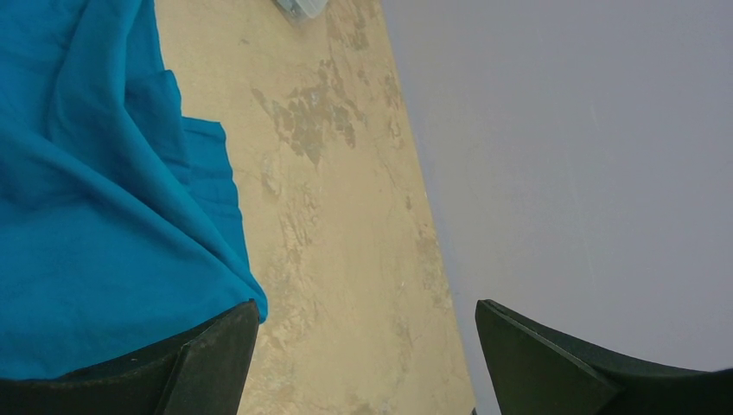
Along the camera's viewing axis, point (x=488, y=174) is 63 cm out.
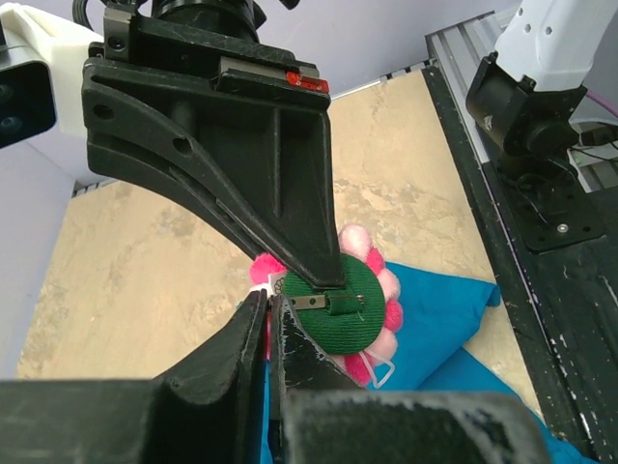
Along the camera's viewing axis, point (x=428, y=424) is 3 cm out.
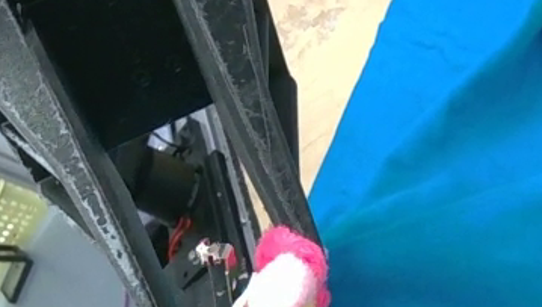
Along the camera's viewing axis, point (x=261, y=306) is 12 cm out.
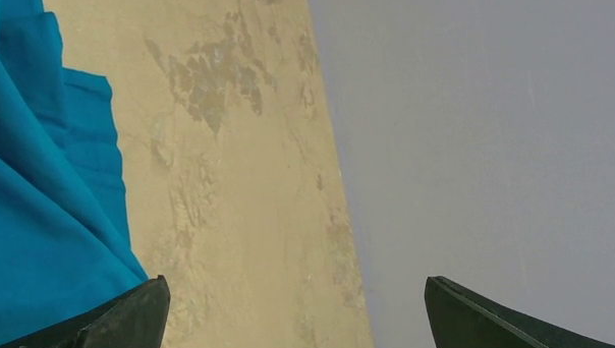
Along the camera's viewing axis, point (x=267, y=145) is 55 cm out.
